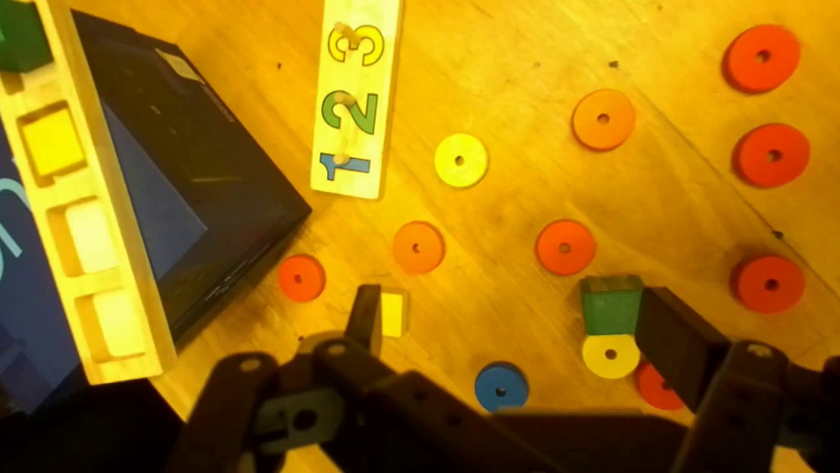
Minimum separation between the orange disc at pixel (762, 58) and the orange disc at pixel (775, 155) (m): 0.019 m
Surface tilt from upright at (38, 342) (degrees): 89 deg
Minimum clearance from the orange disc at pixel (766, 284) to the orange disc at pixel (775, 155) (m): 0.042 m
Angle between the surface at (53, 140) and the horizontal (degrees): 1 deg
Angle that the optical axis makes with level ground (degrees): 73 deg
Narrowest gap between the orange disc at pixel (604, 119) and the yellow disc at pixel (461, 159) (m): 0.057 m
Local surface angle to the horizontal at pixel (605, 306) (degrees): 1 deg
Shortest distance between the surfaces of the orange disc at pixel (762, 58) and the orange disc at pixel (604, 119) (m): 0.051 m
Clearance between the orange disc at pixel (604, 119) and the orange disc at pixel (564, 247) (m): 0.048 m
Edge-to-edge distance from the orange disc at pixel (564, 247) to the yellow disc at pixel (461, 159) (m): 0.055 m
